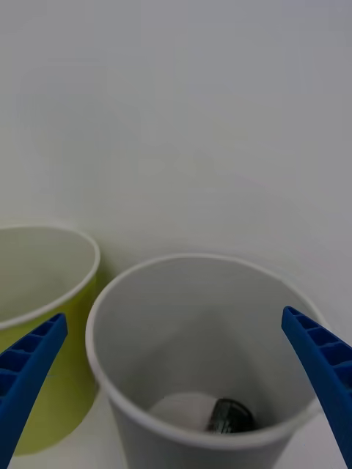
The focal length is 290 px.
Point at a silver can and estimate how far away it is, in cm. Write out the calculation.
Location: (229, 416)
Opposite edges: (211, 414), (254, 419)
Size in pixels = sqrt((254 - 211)^2 + (419 - 414)^2) = 43 px
True size ≈ 5.5 cm
Depth = focal length * true size / size in pixels = 290 * 5.5 / 43 = 37.1 cm
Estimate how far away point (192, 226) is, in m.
0.34
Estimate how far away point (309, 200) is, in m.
0.30
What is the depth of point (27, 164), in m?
0.37
